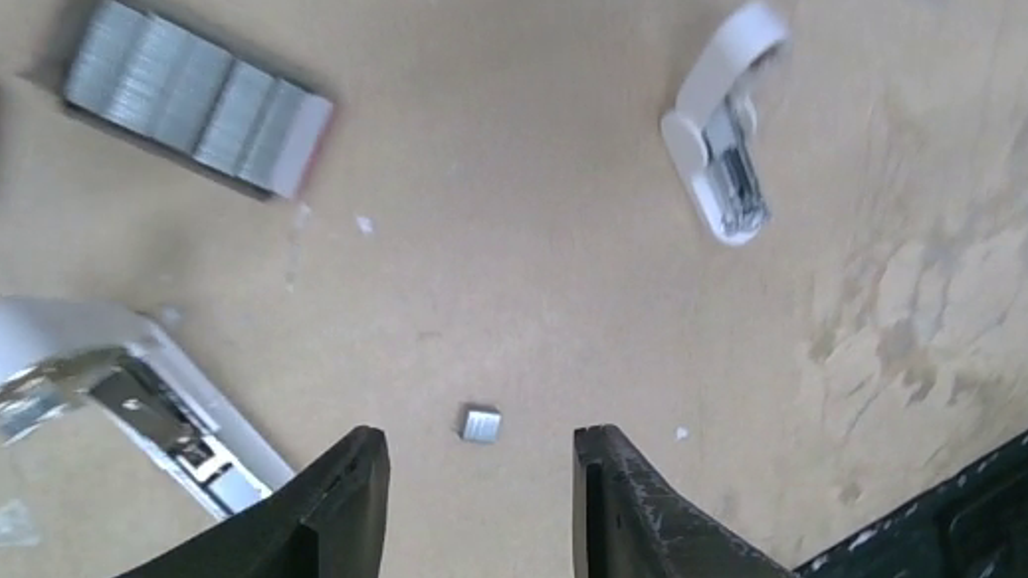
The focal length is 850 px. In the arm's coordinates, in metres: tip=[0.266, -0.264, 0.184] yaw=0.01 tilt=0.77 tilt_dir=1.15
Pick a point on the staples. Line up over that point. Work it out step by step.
Staples: pixel (195, 96)
Where the gripper would land: (332, 306)
Error right in the image ≈ -0.042 m
Error up in the image ≈ 0.070 m
Image right, in the arm's axes = (cos(yaw), sin(yaw)) = (cos(0.01), sin(0.01)) = (1.000, 0.010)
Image up, in the arm's axes = (-sin(yaw), cos(yaw)) = (-0.010, 1.000)
Move = error right · image right + error up · image up = -0.042 · (1.000, 0.010) + 0.070 · (-0.010, 1.000) = (-0.043, 0.070) m
Target = tip + move = (0.266, -0.264) + (-0.043, 0.070) = (0.223, -0.194) m
Length of the move = √((-0.043)² + 0.070²) = 0.082 m
Lined up to begin with (within 0.02 m)? 0.082 ≥ 0.02, so no
